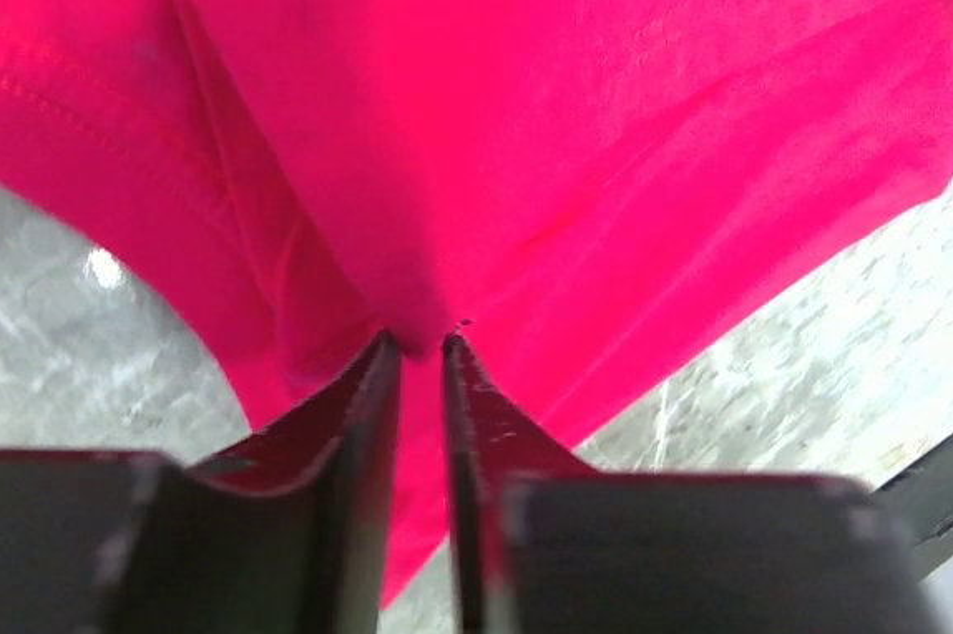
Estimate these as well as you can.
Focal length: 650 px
Measured only along the gripper's pointing direction, how far away from the fingertips is the red cloth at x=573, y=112?
A. 0.204 meters
B. 0.041 meters
C. 0.070 meters
D. 0.119 meters
B

Is the red cloth on the gripper's right or left side?
A. left
B. right
B

